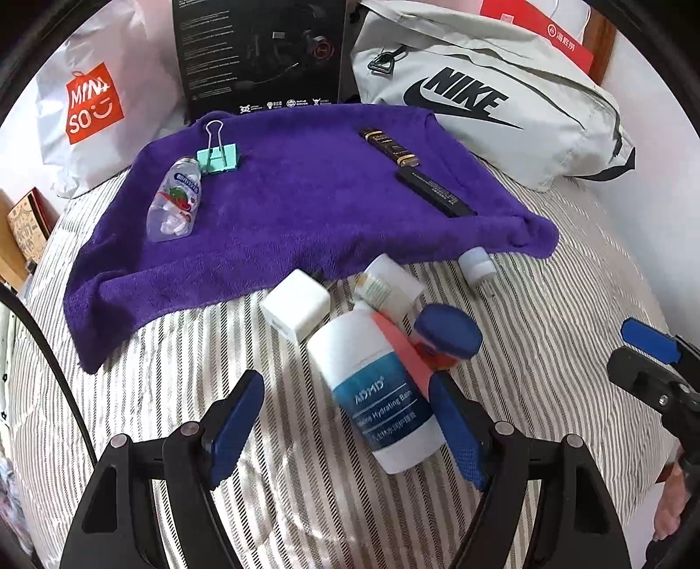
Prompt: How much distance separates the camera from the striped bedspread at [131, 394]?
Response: About 0.123 metres

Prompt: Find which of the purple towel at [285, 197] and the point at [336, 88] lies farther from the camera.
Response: The point at [336, 88]

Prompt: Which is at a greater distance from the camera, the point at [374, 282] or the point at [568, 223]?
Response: The point at [568, 223]

